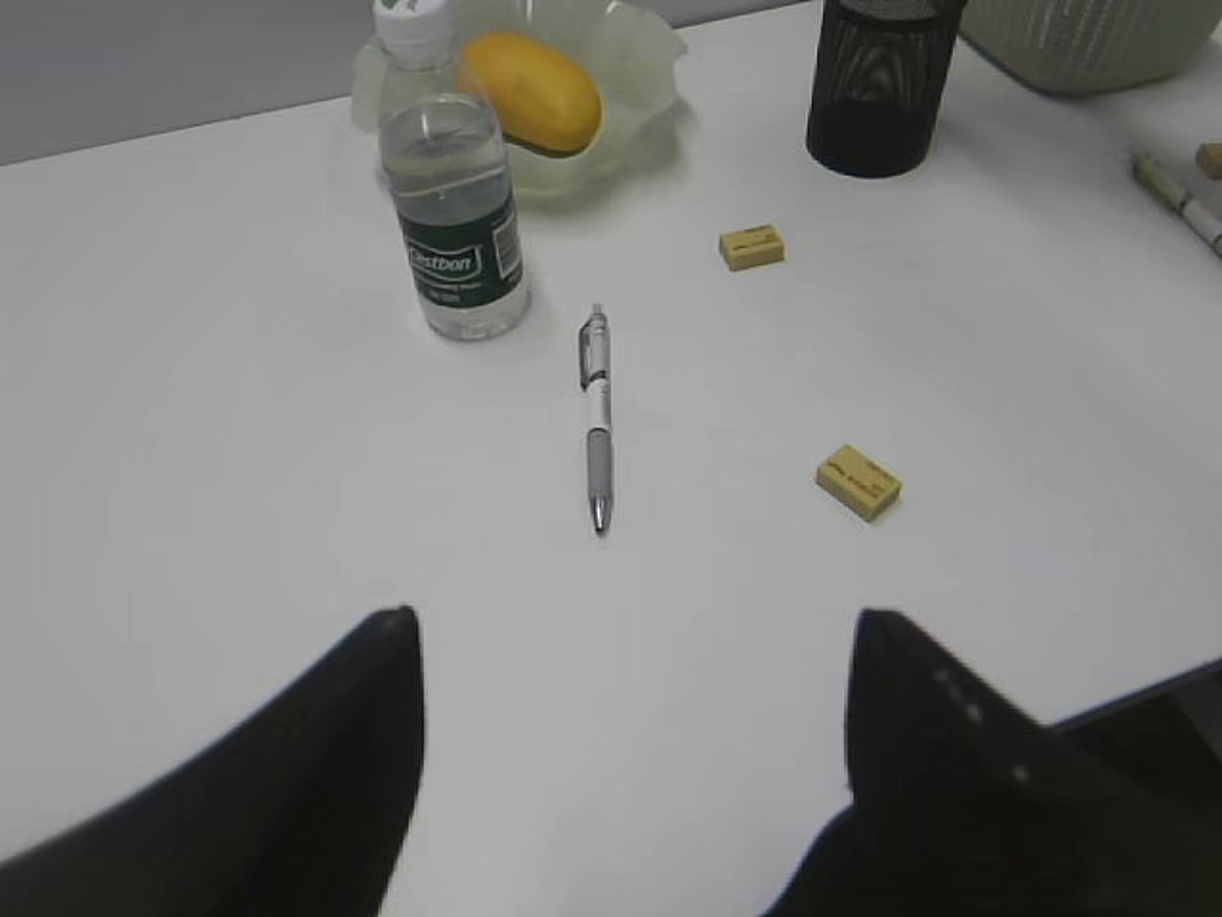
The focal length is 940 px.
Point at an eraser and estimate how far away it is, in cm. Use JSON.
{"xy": [858, 480], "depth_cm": 42.3}
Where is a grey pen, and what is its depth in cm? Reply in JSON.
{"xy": [596, 415], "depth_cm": 45.9}
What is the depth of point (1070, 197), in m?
0.570
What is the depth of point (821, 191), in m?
0.584
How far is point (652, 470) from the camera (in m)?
0.445
